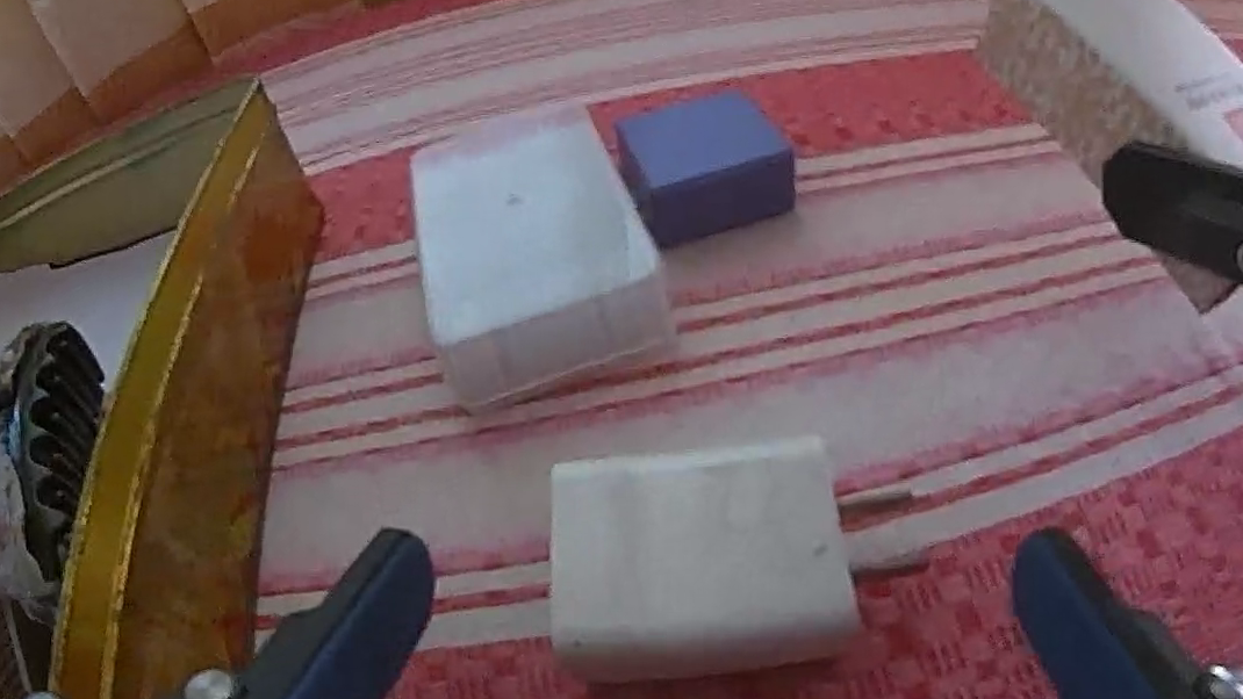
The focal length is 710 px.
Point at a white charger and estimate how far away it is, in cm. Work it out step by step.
Position in the image: (702, 556)
Endpoints: (550, 577), (846, 547)
Size in pixels = √((846 - 550)² + (577 - 547)²) = 298 px
True size ≈ 4.6 cm
Depth = focal length × true size / size in pixels = 710 × 4.6 / 298 = 11.0 cm
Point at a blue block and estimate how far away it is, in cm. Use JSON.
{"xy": [708, 167], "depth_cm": 17.0}
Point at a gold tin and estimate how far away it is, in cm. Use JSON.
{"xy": [185, 376], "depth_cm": 11.4}
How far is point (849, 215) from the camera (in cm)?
18.4
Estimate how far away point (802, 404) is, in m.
0.147
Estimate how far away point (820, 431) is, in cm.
14.3
